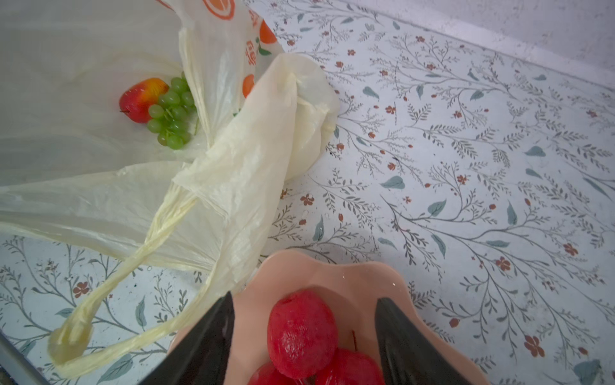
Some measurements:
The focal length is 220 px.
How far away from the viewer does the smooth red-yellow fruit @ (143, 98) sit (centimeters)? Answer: 30.1
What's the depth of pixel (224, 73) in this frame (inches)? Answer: 6.7
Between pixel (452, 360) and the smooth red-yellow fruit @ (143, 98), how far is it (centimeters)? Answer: 44.0
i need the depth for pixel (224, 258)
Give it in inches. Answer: 6.6
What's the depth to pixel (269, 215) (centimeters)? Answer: 19.2
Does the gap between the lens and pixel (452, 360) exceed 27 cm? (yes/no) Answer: No.
